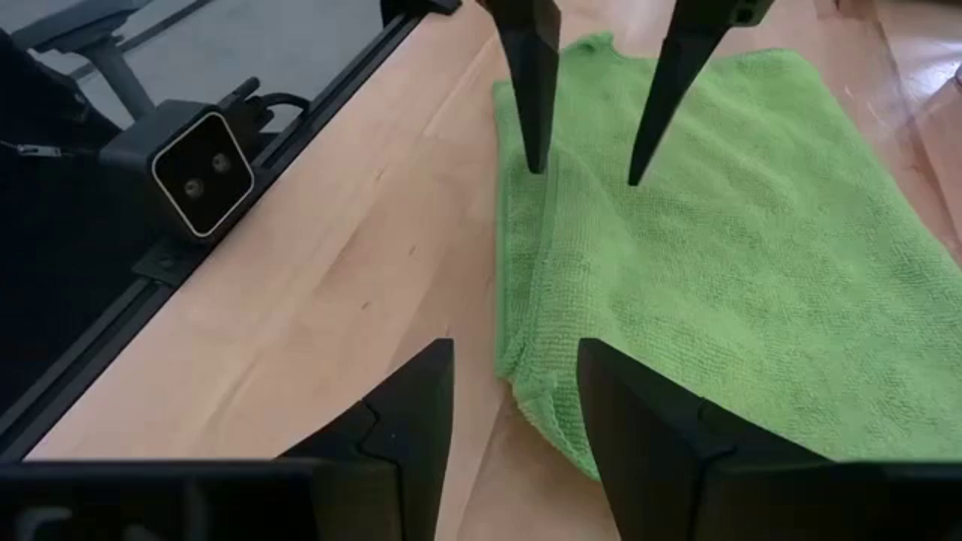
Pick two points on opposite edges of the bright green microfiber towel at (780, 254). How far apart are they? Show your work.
Real span ~ 20.1 cm
Endpoints: (497, 256), (947, 254)
Span in pixels = sqrt((947 - 497)**2 + (256 - 254)**2) = 450 px
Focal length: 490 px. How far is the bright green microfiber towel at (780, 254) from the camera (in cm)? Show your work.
Distance from the camera = focal length * real span / span in pixels = 490 * 20.1 / 450 = 21.9 cm
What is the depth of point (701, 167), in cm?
25.7
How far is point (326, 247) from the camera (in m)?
0.23
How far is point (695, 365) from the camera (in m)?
0.18
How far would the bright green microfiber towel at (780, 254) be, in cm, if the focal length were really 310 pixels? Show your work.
Distance from the camera = focal length * real span / span in pixels = 310 * 20.1 / 450 = 13.8 cm
